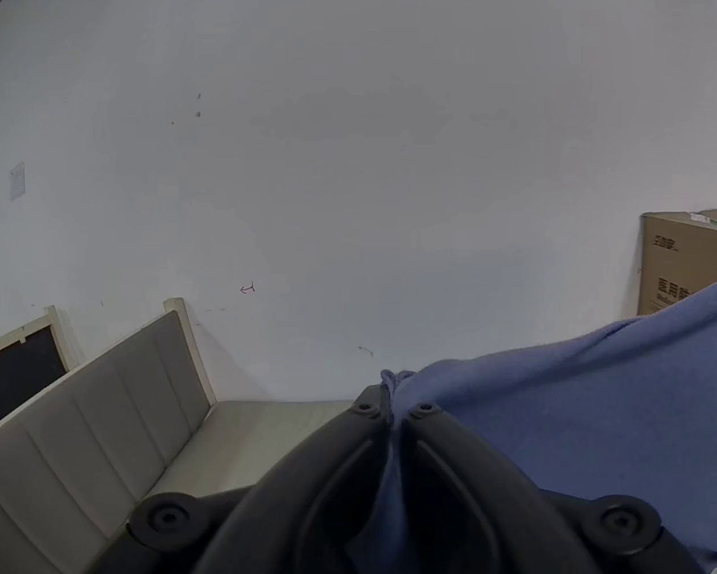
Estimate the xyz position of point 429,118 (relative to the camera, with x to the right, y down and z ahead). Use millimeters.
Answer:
(179, -441, 759)

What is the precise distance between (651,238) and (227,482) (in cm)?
139.5

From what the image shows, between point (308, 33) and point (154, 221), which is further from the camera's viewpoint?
point (154, 221)

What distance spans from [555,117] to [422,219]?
0.49 metres

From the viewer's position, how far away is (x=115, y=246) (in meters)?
0.99

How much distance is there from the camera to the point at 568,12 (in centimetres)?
58.2

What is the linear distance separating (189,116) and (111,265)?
63.6 cm

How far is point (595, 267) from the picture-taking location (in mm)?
818

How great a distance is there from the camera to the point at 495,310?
896 millimetres

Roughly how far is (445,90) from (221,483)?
117.8cm

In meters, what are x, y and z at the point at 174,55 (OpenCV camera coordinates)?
(-0.627, -0.716, 0.770)

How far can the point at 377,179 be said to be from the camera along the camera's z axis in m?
0.82

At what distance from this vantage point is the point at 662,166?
0.68 metres

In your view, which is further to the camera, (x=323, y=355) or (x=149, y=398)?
(x=323, y=355)

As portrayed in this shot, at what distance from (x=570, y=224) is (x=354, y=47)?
0.80m

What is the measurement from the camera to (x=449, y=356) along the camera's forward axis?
95.5 cm

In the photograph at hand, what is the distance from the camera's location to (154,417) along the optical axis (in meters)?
0.77

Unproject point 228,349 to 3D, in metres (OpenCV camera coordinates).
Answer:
(-0.439, 0.214, 1.043)

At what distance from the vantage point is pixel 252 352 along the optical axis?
40.66 inches

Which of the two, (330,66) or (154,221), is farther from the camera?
(154,221)

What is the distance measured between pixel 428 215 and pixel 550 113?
1.520 ft
